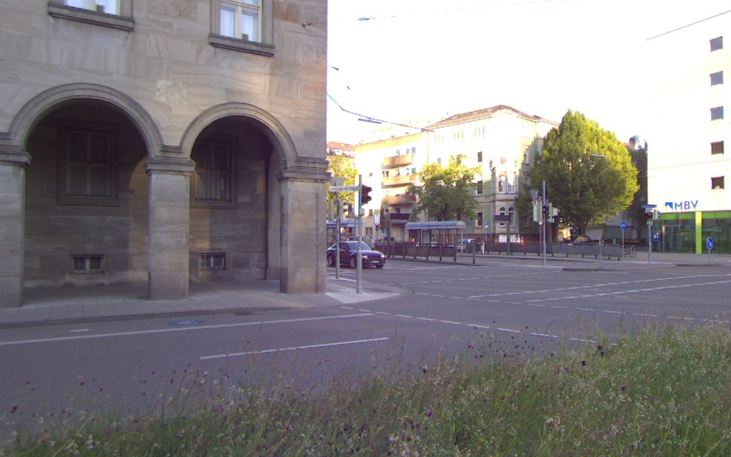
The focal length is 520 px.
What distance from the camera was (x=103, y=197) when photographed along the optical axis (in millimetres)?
15615

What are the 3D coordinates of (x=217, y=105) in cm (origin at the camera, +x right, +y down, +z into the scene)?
(-395, -315, 1386)

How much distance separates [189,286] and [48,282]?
3.97m

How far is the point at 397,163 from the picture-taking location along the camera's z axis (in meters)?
75.4

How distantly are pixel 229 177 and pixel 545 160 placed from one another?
4699cm

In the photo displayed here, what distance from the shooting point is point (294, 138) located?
48.9ft

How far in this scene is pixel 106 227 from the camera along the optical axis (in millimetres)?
15692

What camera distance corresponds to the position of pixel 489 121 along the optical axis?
210 ft

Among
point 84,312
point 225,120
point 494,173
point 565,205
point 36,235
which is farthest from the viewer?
point 494,173

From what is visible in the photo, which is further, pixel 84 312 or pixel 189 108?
pixel 189 108

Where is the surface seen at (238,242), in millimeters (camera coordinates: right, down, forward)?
(-4303, 467, 17626)

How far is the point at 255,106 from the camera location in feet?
46.9

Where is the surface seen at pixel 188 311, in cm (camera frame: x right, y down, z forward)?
(-400, 181, 1181)

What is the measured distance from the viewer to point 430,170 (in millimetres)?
63437

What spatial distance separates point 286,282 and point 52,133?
7.87 m

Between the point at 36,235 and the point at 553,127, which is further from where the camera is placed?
the point at 553,127

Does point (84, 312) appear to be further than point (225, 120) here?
No

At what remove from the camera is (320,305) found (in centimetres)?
1259

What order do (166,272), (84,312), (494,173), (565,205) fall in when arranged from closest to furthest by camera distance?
1. (84,312)
2. (166,272)
3. (565,205)
4. (494,173)

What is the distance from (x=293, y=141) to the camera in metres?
14.9

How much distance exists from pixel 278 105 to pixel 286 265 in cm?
440

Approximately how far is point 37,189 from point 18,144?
11.1ft

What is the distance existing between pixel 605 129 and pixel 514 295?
49808 millimetres
